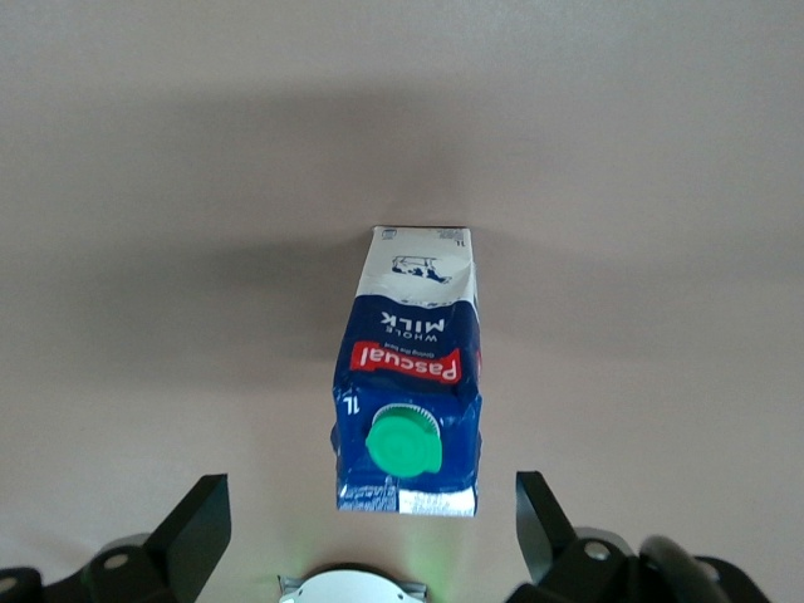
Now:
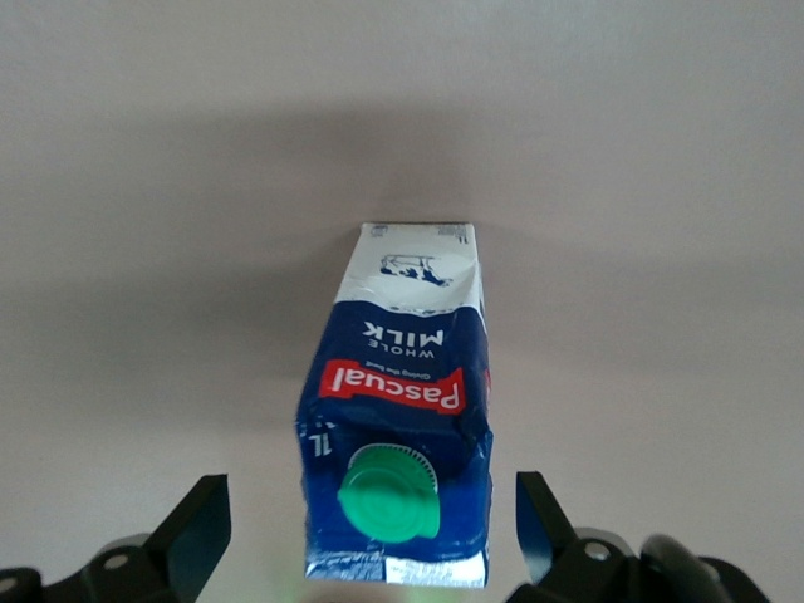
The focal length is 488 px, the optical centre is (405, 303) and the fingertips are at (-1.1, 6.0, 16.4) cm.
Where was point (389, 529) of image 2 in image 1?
[403, 467]
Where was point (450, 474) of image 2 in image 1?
[449, 427]
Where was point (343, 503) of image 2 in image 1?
[369, 448]
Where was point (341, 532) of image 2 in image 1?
[366, 471]
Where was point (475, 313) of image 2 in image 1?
[470, 305]
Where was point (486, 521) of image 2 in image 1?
[476, 464]
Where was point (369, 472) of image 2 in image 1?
[388, 426]
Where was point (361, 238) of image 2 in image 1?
[374, 240]
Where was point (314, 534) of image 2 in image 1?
[345, 473]
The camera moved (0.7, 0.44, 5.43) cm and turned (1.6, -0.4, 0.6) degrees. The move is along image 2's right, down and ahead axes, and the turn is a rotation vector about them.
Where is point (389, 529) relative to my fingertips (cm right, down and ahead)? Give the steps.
In image 1: (403, 467)
Lens distortion: small
With the camera's turn undone = (403, 467) rotated by (-1.6, 0.4, -0.6) degrees = (408, 482)
Parallax in y = 482 − 529 = -47 px
Pixels from centre = 482 − 303 = 179 px
Depth = (focal length × move down − pixels from centre × move ahead) ÷ parallax = (488 × 0.44 − 179 × 5.43) ÷ (-47) = (214.72 − 971.97) ÷ (-47) = -757.25 ÷ (-47) = 16.1 cm
Right of the camera = (x − centre x) × depth ÷ focal length = (389 − 405) × 16.1 ÷ 488 = -0.5 cm
Down from the camera = (y − centre y) × depth ÷ focal length = (529 − 303) × 16.1 ÷ 488 = 7.5 cm
From the fingertips = (right, down, depth) − fingertips = (-0.5, 7.5, 16.1) − (-1.1, 6.0, 16.4) = (0.6, 1.5, -0.3) cm
Between the fingers? maybe
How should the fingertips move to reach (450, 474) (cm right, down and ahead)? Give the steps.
In image 1: (449, 427)
Lens distortion: small
With the camera's turn undone = (449, 427) rotated by (-1.6, 0.4, -0.6) degrees = (454, 441)
Parallax in y = 441 − 474 = -33 px
Pixels from centre = 441 − 303 = 138 px
Depth = (focal length × move down − pixels from centre × move ahead) ÷ parallax = (488 × 0.44 − 138 × 5.43) ÷ (-33) = (214.72 − 749.34) ÷ (-33) = -534.62 ÷ (-33) = 16.2 cm
Right of the camera = (x − centre x) × depth ÷ focal length = (450 − 405) × 16.2 ÷ 488 = 1.5 cm
Down from the camera = (y − centre y) × depth ÷ focal length = (474 − 303) × 16.2 ÷ 488 = 5.7 cm
From the fingertips = (right, down, depth) − fingertips = (1.5, 5.7, 16.2) − (-1.1, 6.0, 16.4) = (2.6, -0.3, -0.2) cm
Between the fingers? maybe
